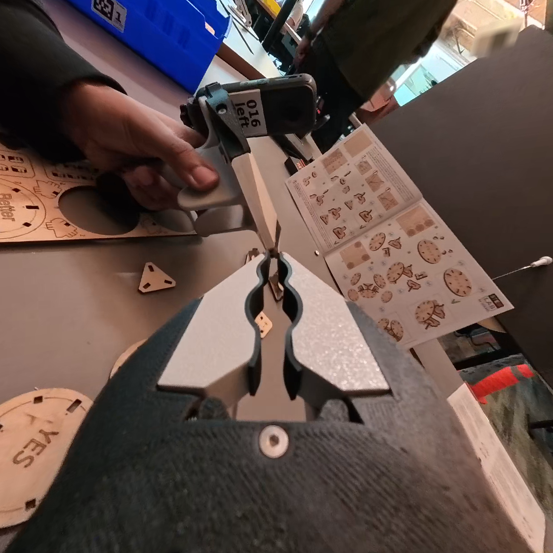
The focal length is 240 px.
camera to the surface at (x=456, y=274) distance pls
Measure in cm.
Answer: 31.8 cm.
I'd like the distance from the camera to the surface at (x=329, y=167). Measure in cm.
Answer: 43.6 cm.
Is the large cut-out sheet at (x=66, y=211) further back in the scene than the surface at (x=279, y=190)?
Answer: No.
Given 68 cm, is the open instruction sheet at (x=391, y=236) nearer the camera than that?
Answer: Yes.
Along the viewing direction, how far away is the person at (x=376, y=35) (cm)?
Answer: 103.9 cm.
